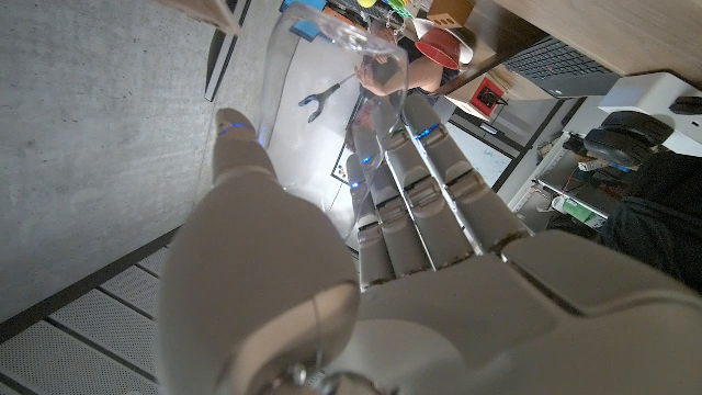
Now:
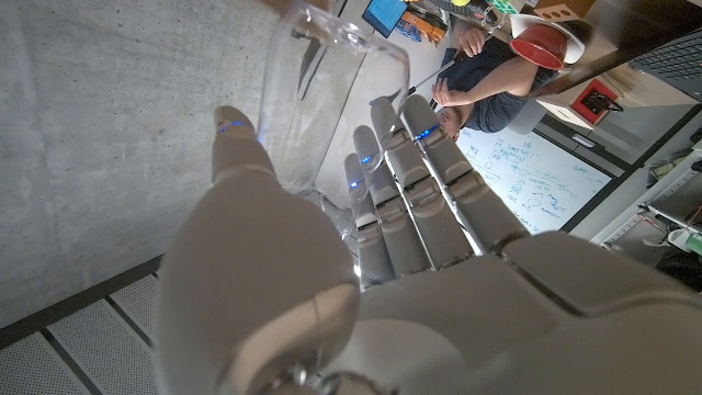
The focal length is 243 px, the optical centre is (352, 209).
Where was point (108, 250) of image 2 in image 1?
out of view
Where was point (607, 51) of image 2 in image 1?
[489, 54]
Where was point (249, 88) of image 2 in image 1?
[154, 87]
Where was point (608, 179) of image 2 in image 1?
[509, 160]
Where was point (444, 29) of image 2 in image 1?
[364, 25]
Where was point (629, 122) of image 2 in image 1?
[520, 111]
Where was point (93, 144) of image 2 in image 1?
out of view
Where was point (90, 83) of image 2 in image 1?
out of view
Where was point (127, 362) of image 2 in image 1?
out of view
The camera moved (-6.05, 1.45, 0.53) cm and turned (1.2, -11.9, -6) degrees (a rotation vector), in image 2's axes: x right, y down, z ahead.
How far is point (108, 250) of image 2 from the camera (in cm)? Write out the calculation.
Match in image 1: out of view, so can't triangulate
Depth by eye: about 111.5 cm
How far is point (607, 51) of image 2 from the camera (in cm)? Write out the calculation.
Match in image 1: (489, 54)
Lens distortion: small, but non-square pixels can throw off triangulation
Depth by eye: about 60.9 cm
